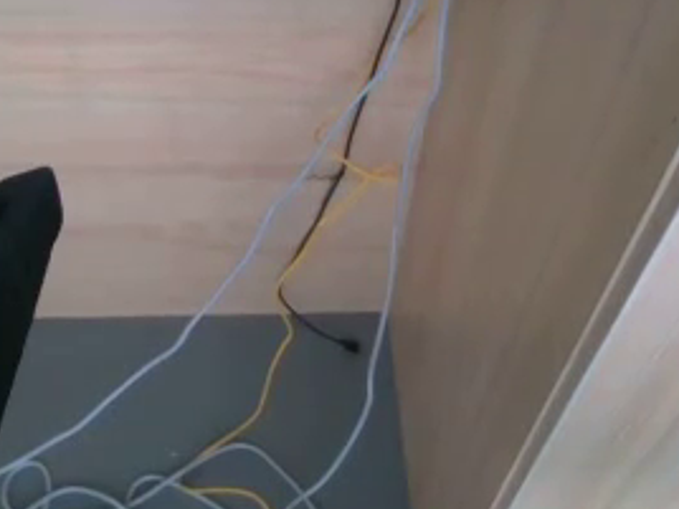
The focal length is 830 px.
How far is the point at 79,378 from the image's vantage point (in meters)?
1.21

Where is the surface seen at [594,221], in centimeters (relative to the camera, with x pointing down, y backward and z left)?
(-2.0, -52.9, -15.9)

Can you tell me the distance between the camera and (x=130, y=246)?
116.0 centimetres

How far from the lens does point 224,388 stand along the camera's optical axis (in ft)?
3.96

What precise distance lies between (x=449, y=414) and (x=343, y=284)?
36.9 cm

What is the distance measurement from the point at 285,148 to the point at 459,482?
0.44 metres

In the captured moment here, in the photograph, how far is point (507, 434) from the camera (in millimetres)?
708

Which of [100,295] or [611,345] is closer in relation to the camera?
[611,345]

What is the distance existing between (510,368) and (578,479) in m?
0.10

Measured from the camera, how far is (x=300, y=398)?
120.5 centimetres

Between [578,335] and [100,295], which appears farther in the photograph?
[100,295]

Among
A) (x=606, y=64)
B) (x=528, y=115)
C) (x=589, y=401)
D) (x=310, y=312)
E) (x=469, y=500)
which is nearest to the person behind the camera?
(x=606, y=64)

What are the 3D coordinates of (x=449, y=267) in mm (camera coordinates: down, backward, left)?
(14, -900, -118)

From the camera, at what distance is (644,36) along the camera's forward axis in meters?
0.46

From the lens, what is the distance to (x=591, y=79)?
0.53 metres

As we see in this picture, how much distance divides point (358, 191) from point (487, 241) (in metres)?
0.36

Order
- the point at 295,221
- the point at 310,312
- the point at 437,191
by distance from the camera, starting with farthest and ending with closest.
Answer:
the point at 310,312 > the point at 295,221 > the point at 437,191

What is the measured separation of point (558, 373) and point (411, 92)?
0.47 metres

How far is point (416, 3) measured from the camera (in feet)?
2.81

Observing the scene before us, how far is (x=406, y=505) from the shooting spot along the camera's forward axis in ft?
3.69

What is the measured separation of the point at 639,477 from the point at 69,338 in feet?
2.80

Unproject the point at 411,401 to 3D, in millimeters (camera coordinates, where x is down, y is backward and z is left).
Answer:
(190, -1100, -94)

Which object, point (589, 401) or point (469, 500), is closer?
point (589, 401)
